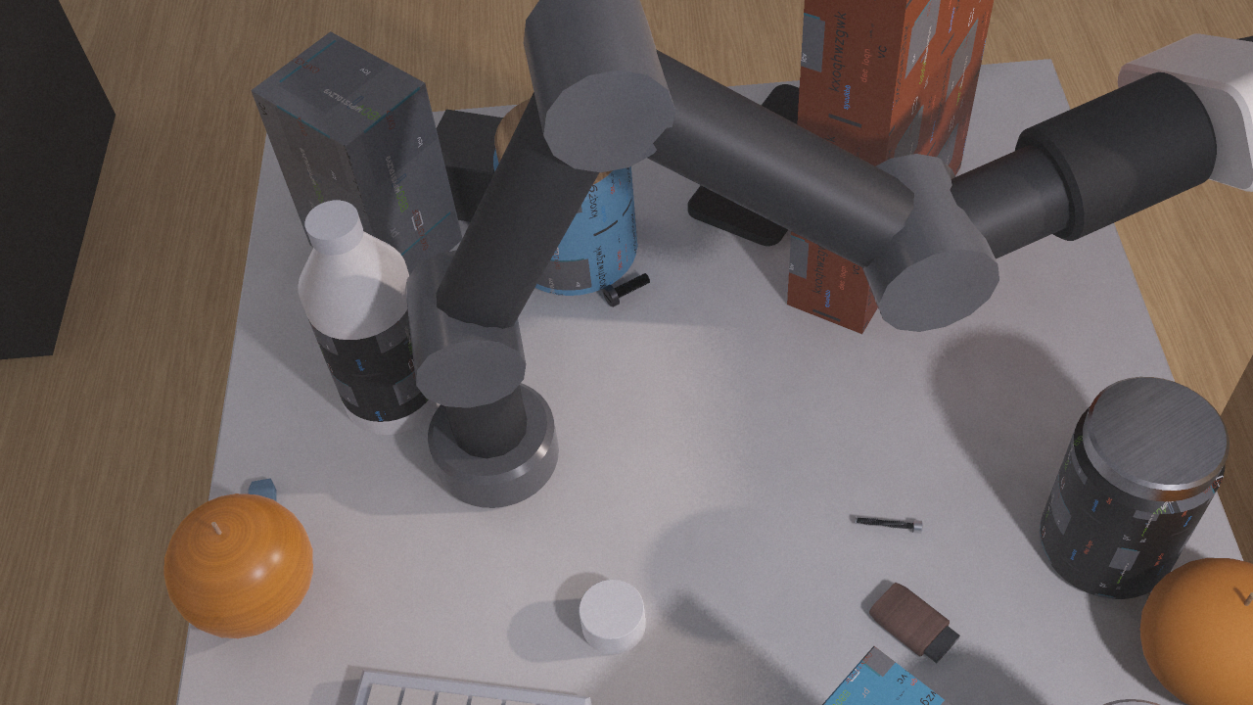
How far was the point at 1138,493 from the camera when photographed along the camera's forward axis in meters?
0.659

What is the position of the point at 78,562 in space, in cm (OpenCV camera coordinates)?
(-66.3, 25.4, 158.3)

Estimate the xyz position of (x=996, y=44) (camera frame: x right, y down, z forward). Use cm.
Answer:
(57.7, -48.0, 204.2)

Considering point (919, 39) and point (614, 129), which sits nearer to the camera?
point (614, 129)

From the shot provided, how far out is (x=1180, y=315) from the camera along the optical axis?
5.590 ft

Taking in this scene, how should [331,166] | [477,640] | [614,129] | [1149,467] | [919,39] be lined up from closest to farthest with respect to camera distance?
[614,129] → [1149,467] → [919,39] → [477,640] → [331,166]

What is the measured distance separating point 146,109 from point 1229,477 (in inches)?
64.79

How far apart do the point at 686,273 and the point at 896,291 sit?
11.96 inches

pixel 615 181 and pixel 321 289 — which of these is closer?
pixel 321 289

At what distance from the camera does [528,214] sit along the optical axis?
63.3cm

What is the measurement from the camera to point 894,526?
0.778m

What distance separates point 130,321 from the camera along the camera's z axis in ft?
5.935

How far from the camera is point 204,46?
215.9 centimetres

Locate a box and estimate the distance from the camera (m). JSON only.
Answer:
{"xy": [361, 145], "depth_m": 0.807}

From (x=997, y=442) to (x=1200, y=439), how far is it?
161 millimetres

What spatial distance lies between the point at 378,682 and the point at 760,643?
21.5 cm

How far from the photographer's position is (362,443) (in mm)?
843

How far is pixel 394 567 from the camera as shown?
0.787 metres

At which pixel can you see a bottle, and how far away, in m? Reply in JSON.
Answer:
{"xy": [362, 320], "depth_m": 0.753}
